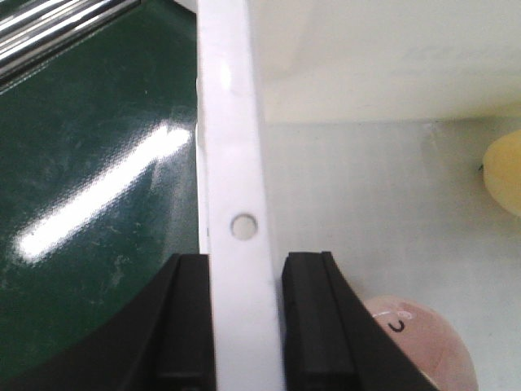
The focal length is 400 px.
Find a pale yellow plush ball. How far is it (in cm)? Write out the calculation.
Pixel: (505, 159)
Opposite edges: (502, 137), (502, 205)
Apparent size = 205 − 137 = 68 px
Physical size ≈ 5.4 cm
Distance from the camera = focal length × physical size ÷ apparent size = 400 × 5.4 ÷ 68 = 31.8 cm
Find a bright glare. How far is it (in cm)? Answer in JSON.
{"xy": [50, 231], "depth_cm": 33.6}
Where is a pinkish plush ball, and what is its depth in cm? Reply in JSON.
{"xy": [426, 337], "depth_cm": 22.1}
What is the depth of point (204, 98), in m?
0.11
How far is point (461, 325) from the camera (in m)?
0.31
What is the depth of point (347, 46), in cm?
21.7
